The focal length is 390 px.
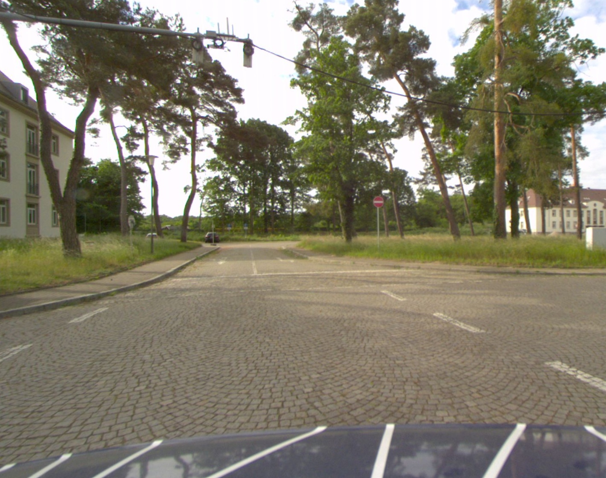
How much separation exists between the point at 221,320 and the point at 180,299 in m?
3.43

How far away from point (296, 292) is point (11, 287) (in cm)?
728

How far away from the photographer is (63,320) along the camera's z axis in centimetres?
916

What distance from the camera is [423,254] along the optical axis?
17856 millimetres

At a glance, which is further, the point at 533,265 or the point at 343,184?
the point at 343,184

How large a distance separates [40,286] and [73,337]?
6479 millimetres

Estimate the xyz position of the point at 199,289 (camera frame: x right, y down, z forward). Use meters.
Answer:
(-2.80, 1.48, 12.44)

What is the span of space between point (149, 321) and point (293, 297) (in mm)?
3316

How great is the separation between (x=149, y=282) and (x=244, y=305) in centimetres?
640

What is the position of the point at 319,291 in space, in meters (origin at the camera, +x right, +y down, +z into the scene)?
(0.59, 1.46, 10.87)

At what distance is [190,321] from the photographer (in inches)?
309

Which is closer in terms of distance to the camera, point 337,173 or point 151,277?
point 151,277

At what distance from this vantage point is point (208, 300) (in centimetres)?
1014

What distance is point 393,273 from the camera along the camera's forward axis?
1574cm

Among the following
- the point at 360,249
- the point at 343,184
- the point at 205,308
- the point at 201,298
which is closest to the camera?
the point at 205,308

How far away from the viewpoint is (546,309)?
284 inches

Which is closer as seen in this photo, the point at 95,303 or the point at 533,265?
the point at 95,303

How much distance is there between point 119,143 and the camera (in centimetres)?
3022

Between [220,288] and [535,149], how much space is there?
545 inches

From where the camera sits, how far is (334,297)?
9.81 meters

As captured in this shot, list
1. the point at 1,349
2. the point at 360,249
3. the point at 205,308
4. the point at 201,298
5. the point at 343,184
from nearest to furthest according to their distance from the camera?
1. the point at 1,349
2. the point at 205,308
3. the point at 201,298
4. the point at 360,249
5. the point at 343,184

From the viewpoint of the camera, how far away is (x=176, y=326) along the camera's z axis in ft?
24.9

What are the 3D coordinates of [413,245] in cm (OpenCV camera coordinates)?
(552, 32, 1822)
